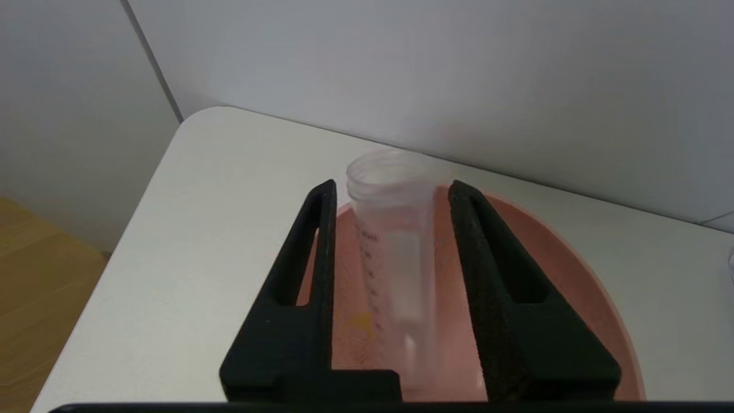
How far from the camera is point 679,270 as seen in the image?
25.6 centimetres

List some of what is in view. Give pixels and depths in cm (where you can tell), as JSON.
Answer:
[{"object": "bowl", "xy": [550, 258], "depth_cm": 16.9}, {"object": "empty clear tube", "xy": [395, 240]}]

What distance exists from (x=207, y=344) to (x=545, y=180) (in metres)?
0.244

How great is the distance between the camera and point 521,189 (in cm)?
26.6

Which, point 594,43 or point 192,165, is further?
point 192,165

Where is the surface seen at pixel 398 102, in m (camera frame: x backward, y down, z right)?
(-0.221, -0.061, 0.021)

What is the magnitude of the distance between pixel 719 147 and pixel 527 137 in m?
0.102

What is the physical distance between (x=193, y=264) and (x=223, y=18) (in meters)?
0.134

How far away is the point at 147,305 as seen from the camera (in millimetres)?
200

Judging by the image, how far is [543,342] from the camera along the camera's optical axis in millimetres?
69

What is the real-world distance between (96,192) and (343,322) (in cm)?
42.3

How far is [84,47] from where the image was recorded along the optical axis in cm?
21.7

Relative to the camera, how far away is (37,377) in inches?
31.28

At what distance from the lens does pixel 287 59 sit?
20.4cm

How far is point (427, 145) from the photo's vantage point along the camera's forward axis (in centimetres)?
25.5

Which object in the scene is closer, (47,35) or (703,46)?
(703,46)

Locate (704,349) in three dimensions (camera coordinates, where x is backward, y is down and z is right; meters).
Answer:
(-0.235, 0.093, 0.218)

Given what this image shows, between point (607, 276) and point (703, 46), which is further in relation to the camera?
point (607, 276)
